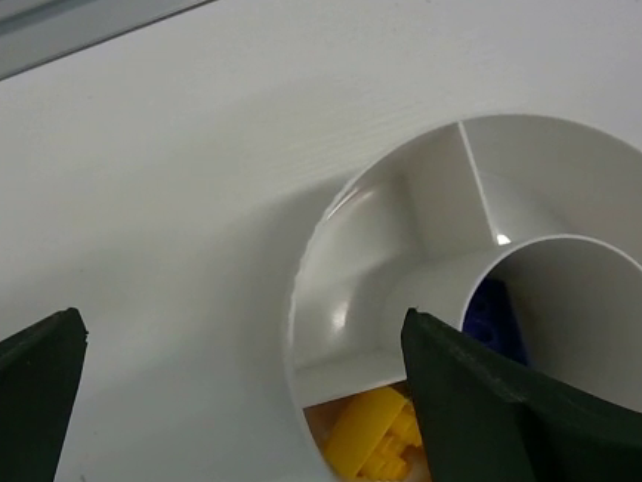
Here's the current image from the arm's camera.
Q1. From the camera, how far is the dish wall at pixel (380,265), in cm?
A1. 26.2 cm from the camera.

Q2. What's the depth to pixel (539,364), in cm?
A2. It's 22.1 cm away.

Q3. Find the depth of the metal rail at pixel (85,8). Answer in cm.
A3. Looks like 28.1 cm.

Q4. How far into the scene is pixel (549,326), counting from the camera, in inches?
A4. 8.4 in or so.

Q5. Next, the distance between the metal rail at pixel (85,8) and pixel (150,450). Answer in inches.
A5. The distance is about 8.6 in.

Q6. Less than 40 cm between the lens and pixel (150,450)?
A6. Yes

